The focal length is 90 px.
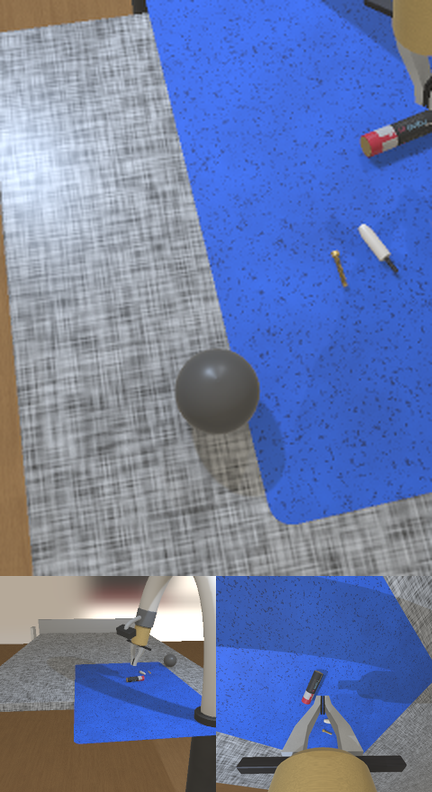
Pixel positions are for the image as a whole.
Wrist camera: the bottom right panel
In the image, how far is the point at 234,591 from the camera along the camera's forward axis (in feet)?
0.389

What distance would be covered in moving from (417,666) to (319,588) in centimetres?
27.2

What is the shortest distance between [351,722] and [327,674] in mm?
145

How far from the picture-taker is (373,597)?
154mm

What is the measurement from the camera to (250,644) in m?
0.140

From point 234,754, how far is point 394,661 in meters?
0.408

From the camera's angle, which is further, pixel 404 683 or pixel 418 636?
pixel 404 683

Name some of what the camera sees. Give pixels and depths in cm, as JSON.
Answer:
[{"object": "bolt", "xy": [326, 732], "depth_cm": 22.4}, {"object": "battery", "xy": [312, 687], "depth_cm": 16.4}]

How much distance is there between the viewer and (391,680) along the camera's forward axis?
0.220m

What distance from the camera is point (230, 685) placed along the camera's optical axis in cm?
15.2

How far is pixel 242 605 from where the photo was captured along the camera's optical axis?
0.408ft

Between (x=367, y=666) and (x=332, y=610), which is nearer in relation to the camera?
(x=332, y=610)

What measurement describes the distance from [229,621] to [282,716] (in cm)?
17.4

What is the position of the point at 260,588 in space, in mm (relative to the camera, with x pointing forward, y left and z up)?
(123, 86, 129)

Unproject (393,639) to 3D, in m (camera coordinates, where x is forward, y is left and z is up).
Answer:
(0.186, -0.143, 0.092)

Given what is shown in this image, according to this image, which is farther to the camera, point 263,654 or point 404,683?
point 404,683

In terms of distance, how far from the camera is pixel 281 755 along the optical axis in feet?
0.740

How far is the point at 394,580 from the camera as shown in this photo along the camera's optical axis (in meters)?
0.153
